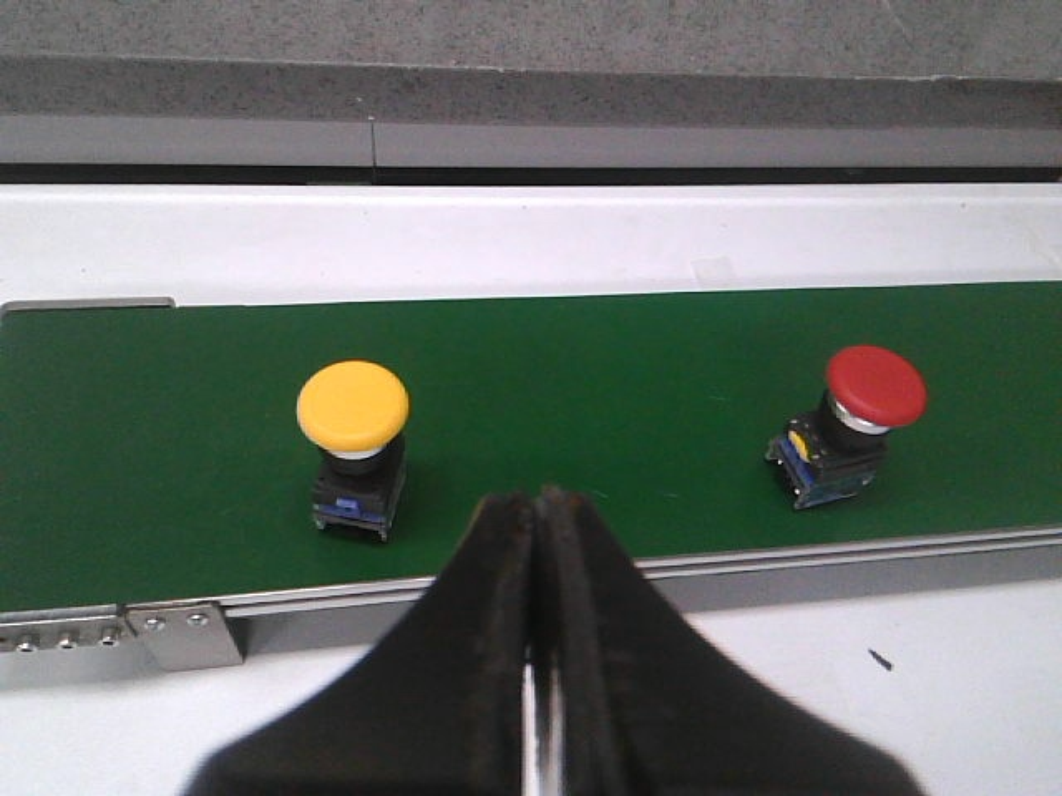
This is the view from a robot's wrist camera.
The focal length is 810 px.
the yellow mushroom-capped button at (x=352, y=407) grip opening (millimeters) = 39
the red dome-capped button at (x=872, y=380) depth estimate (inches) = 12.9
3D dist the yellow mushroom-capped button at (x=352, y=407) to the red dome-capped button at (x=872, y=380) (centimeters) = 20.3
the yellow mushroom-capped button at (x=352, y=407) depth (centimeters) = 28.9
